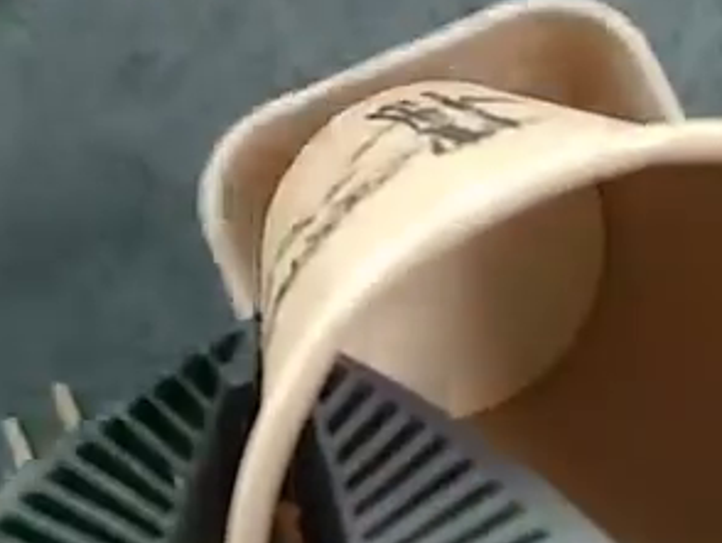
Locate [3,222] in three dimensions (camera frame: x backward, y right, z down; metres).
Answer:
(-0.366, -0.118, -0.016)

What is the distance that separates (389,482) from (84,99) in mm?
298

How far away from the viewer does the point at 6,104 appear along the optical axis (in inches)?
14.87

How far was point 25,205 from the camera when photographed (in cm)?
36.7

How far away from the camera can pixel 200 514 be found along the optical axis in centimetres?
11.2

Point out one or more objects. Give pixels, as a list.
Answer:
- cup [652, 332]

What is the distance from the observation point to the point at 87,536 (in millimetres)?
102

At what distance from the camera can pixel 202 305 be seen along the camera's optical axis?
0.345 metres

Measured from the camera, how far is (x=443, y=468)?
104mm

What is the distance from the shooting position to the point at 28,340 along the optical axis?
1.154ft

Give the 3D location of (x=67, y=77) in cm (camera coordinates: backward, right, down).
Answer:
(-37.7, -10.1, -6.7)

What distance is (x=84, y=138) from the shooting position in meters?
0.370
